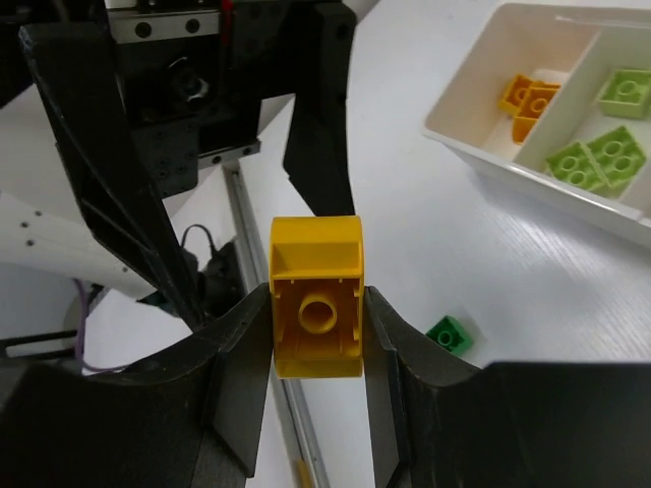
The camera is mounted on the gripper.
lens-to-spot at pixel (448, 103) distance	0.379 m
closer: the spot at pixel (229, 44) or the spot at pixel (172, 173)	The spot at pixel (229, 44)
farther from camera (the spot at pixel (437, 471) vs the spot at pixel (170, 238))	The spot at pixel (170, 238)
further back: the spot at pixel (96, 52) or the spot at pixel (110, 255)	The spot at pixel (110, 255)
the spot at pixel (172, 173) ↔ the spot at pixel (229, 44) distance	0.071 m
